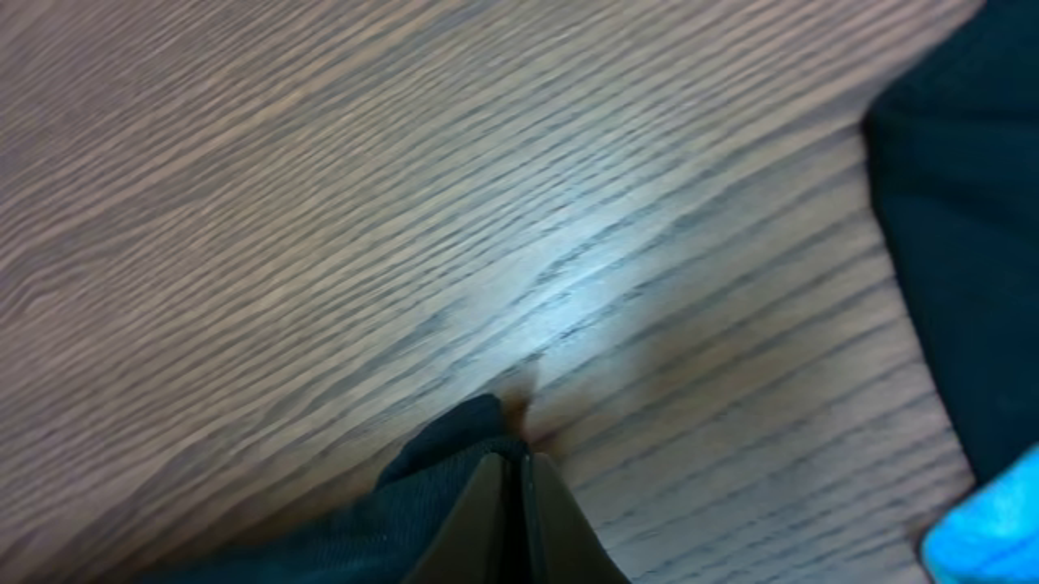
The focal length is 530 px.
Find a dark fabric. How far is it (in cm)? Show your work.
Pixel: (953, 119)
Edge pixels: (952, 38), (952, 420)
Size in pixels = 420 - 38 = 382 px
Physical size ≈ 10.2 cm
Distance = focal length × physical size / size in pixels = 530 × 10.2 / 382 = 14.2 cm
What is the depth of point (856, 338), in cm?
14.4
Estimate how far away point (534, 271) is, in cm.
16.5
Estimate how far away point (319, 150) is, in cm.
18.3
